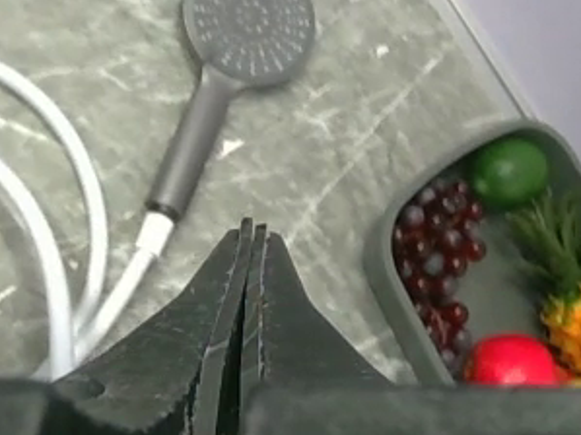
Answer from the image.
Which has the lower depth value, the spot at 205,253 or the spot at 576,214? Tell me briefly.

The spot at 205,253.

depth check: the spot at 154,193 vs the spot at 401,82, which is farther
Tell me briefly.

The spot at 401,82, by depth.

How far is the spot at 290,30 from where the picture was taken? Tell me briefly.

653 millimetres or so.

How much farther off is the spot at 140,94 than the spot at 243,290? Tell me briefly.

Something like 504 millimetres.

